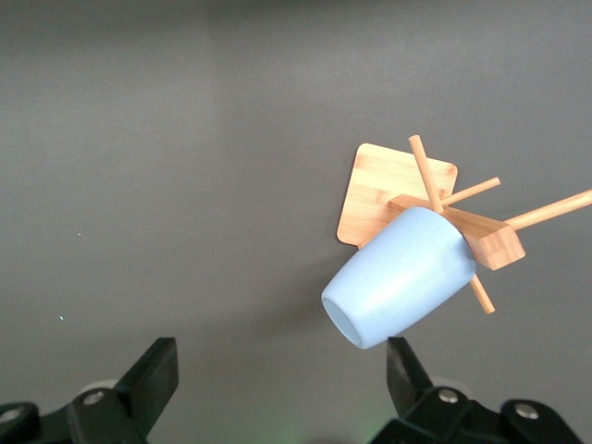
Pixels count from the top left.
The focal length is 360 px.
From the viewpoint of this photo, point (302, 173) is 58.2cm away.
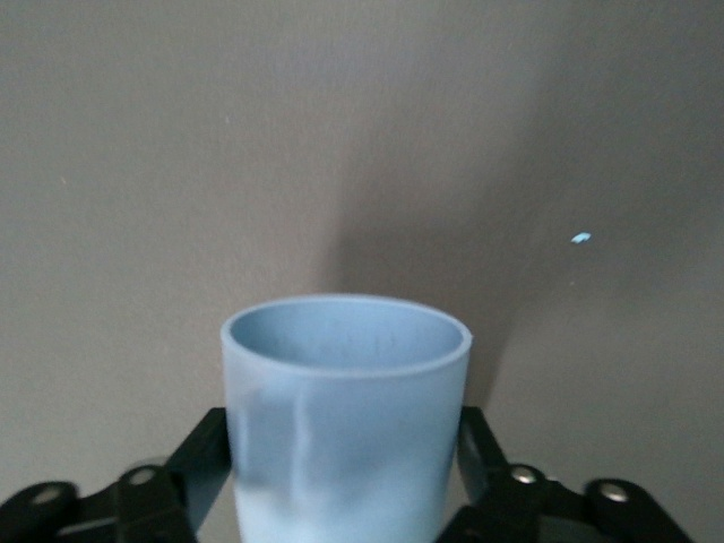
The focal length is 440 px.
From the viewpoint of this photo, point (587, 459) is 21.9cm away.
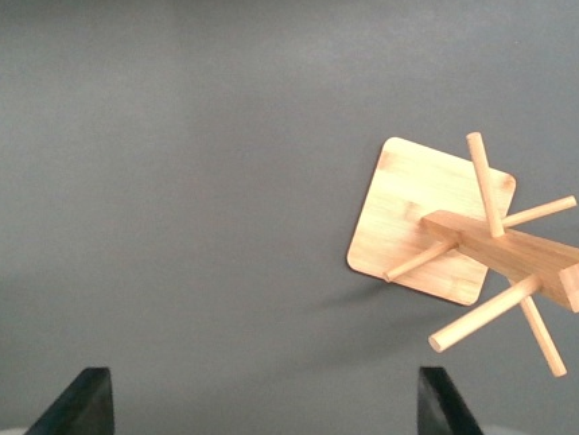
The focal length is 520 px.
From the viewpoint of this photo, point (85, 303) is 63.0cm away.
